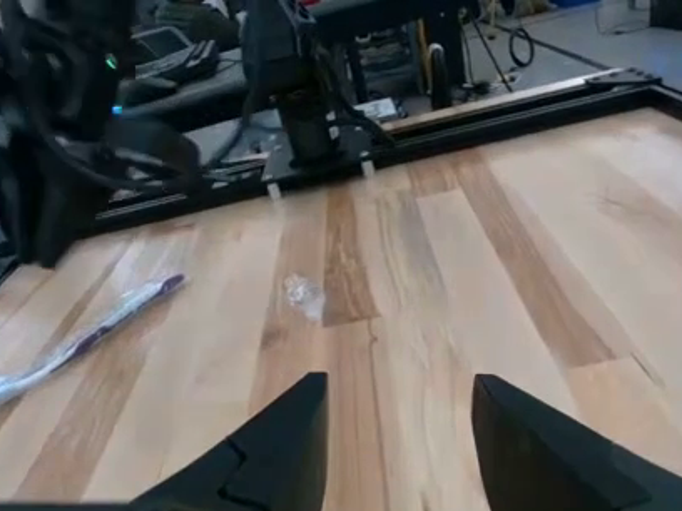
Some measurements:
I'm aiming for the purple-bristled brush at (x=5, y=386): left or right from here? left
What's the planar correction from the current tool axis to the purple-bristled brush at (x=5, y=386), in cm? left by 25.7 centimeters, down by 13.7 centimeters
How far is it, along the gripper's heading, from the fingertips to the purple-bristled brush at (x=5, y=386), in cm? roughly 24.3 centimeters
